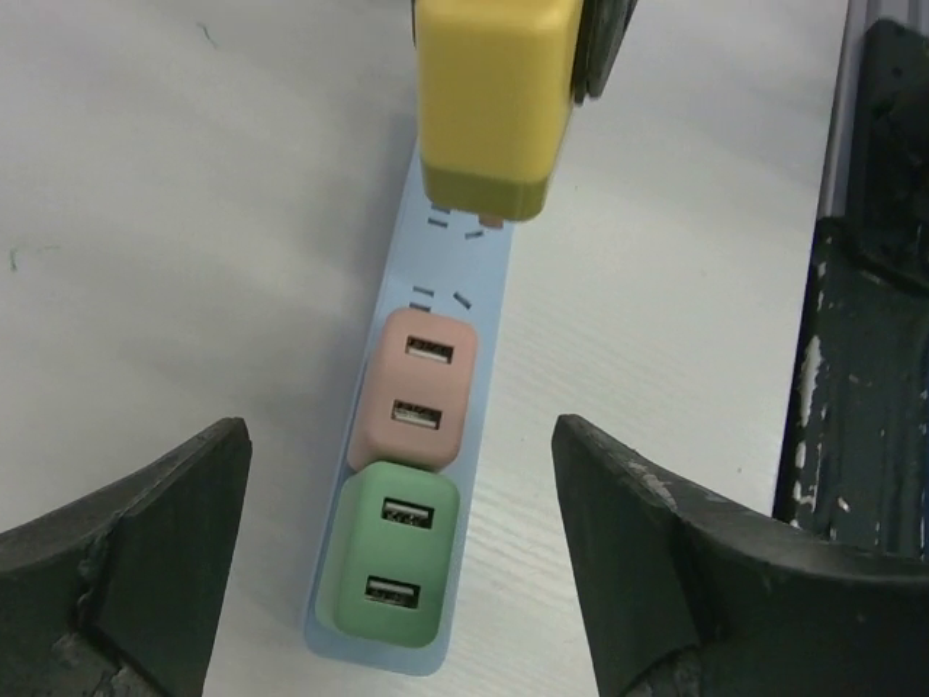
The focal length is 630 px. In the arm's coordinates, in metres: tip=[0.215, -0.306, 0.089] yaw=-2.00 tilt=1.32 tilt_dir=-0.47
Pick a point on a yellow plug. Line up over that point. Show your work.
Yellow plug: pixel (495, 44)
Going straight down, the gripper lands at: (397, 435)
Gap right in the picture: about 0.004 m
Gap up in the picture: about 0.041 m
Picture right, in the arm's axes = (cos(yaw), sin(yaw)) = (cos(-2.00), sin(-2.00)) = (-0.416, -0.909)
Picture up, in the arm's axes = (-sin(yaw), cos(yaw)) = (0.909, -0.416)
Move = gap right * picture right + gap up * picture up = 0.004 * (-0.416, -0.909) + 0.041 * (0.909, -0.416) = (0.036, -0.021) m
Goal = tip + move = (0.215, -0.306) + (0.036, -0.021) = (0.251, -0.327) m
Length of the move = sqrt(0.036^2 + (-0.021)^2) = 0.042 m
Lined up before the move (within 0.02 m)? 0.042 >= 0.02, so no
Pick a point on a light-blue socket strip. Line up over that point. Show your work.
Light-blue socket strip: pixel (447, 260)
Going straight down, the gripper lands at: (397, 435)
Gap right in the picture: about 0.025 m
Gap up in the picture: about 0.078 m
Picture right, in the arm's axes = (cos(yaw), sin(yaw)) = (cos(-2.00), sin(-2.00)) = (-0.416, -0.909)
Picture up, in the arm's axes = (-sin(yaw), cos(yaw)) = (0.909, -0.416)
Move = gap right * picture right + gap up * picture up = 0.025 * (-0.416, -0.909) + 0.078 * (0.909, -0.416) = (0.061, -0.055) m
Goal = tip + move = (0.215, -0.306) + (0.061, -0.055) = (0.276, -0.361) m
Length of the move = sqrt(0.061^2 + (-0.055)^2) = 0.082 m
Lined up before the move (within 0.02 m)? 0.082 >= 0.02, so no
